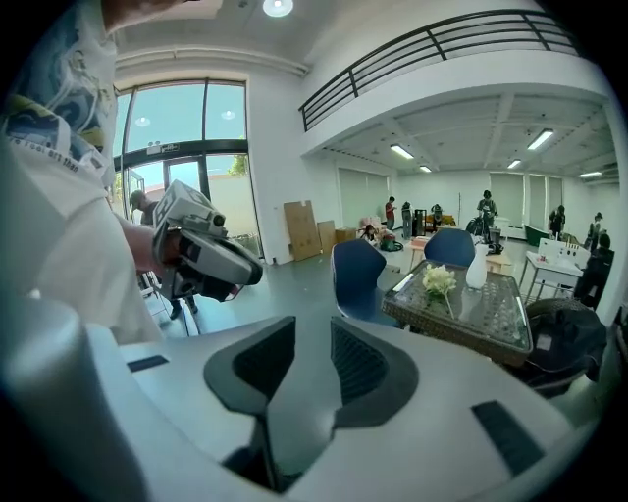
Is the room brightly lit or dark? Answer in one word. Bright
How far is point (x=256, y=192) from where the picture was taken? 286 centimetres
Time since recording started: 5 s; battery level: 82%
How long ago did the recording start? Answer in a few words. 5 seconds ago
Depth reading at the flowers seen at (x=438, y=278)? 53 centimetres
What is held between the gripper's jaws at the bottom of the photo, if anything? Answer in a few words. Nothing, the jaws are empty
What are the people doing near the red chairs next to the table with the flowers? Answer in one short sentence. The chairs next to that table are blue, not red.
